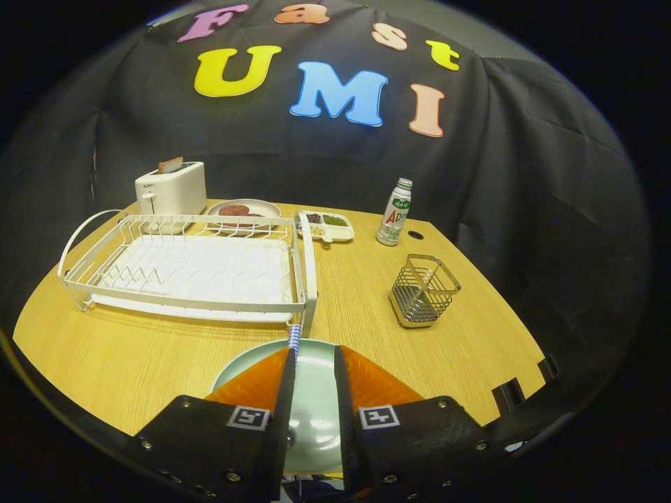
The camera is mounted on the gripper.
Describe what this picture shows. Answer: A gripper with orange fingers reaches over a pale green dish on a wooden table that also holds a white dish rack, a toaster, a bottle, a small wire basket and some food, with colourful letters on a black backdrop behind.
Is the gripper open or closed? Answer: Partly open
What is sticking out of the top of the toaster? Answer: A slice of bread
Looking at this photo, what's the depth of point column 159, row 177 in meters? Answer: 0.370 meters
